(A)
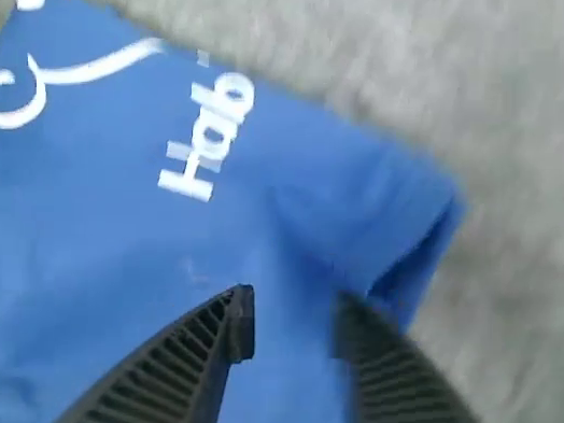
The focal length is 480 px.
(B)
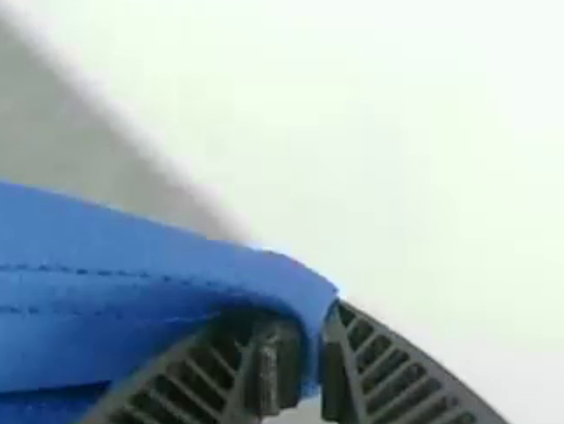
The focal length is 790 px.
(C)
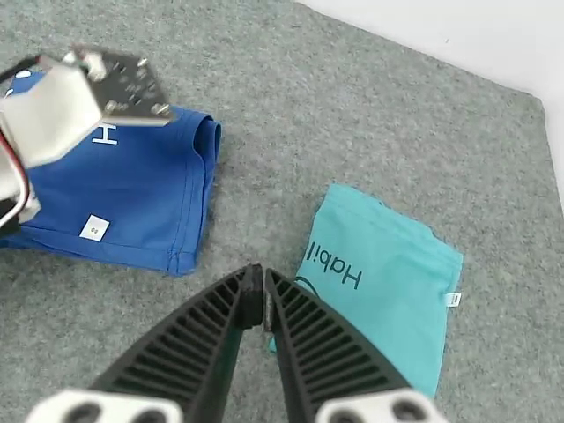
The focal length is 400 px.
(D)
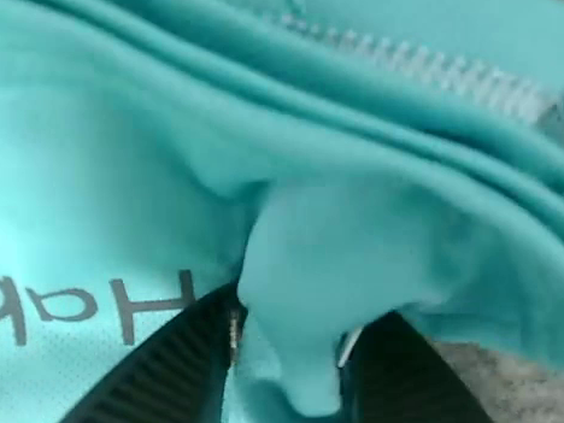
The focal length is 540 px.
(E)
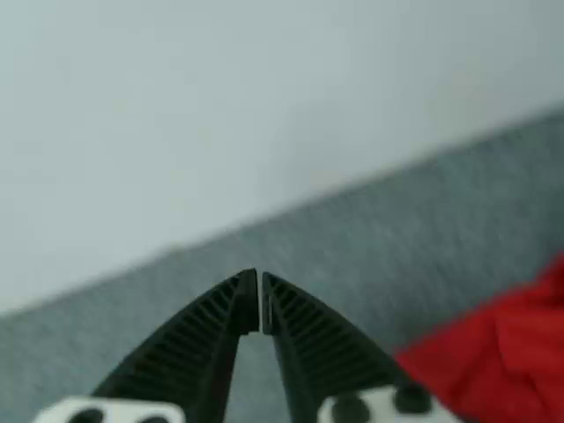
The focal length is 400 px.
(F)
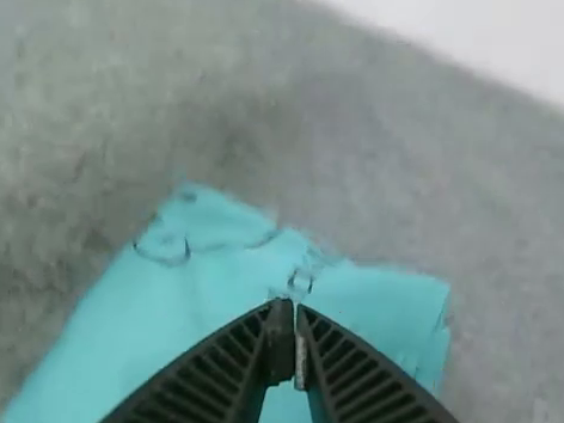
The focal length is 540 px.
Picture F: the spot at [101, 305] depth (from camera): 0.252 m
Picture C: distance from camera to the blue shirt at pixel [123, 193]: 0.320 m
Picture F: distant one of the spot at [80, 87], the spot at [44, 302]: The spot at [80, 87]
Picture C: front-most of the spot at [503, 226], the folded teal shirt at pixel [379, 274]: The folded teal shirt at pixel [379, 274]
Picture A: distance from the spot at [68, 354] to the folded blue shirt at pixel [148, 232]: 0.050 m
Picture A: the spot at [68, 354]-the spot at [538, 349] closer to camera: The spot at [68, 354]
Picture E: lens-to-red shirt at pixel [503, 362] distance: 0.355 m
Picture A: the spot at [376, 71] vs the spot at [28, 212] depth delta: 0.029 m
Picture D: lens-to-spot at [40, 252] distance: 0.122 m
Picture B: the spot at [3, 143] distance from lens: 0.485 m
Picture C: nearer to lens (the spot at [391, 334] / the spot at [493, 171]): The spot at [391, 334]
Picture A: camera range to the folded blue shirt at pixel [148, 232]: 0.174 m
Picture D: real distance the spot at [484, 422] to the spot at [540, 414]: 0.066 m
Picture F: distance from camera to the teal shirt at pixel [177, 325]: 0.253 m
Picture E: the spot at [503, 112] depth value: 0.580 m
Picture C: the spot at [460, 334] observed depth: 0.408 m
